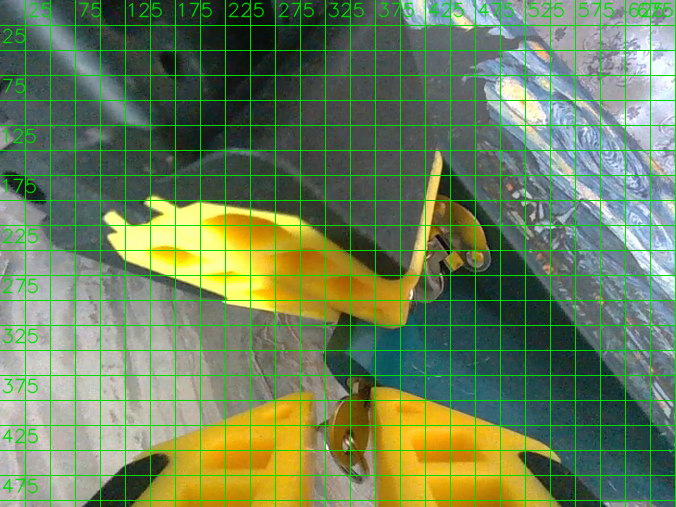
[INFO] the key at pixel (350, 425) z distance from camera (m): 0.089
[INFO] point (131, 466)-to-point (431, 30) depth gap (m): 0.074
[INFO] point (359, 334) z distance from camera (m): 0.092
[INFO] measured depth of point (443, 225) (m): 0.106
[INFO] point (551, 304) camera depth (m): 0.096
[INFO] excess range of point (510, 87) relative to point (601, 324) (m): 0.045
